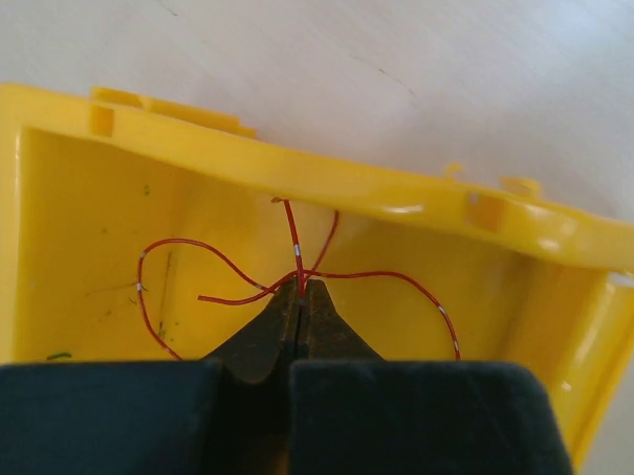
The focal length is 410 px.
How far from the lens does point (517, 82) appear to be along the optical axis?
0.445 ft

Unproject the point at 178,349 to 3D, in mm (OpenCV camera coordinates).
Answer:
(-64, 52, 188)

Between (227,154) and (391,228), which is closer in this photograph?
(227,154)

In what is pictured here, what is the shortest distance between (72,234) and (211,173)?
6.4cm

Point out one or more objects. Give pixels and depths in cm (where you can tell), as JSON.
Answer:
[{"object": "red cable", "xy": [375, 274]}, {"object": "yellow bin", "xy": [97, 224], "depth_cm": 13.3}]

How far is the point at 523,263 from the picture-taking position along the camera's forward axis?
13.9cm

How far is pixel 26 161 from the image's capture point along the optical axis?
108mm

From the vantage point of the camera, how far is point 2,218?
111mm

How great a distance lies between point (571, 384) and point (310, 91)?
5.10 inches

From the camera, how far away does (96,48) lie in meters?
0.186

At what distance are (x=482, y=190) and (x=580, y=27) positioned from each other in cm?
9.4

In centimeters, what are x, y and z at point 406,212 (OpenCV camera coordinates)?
(1.7, -0.5, 7.9)

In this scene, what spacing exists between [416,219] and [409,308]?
84 mm

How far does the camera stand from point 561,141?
13.4cm

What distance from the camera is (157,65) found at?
0.582ft

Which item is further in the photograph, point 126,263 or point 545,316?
point 126,263

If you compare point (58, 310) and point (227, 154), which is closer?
point (227, 154)

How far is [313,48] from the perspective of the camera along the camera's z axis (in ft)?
0.509
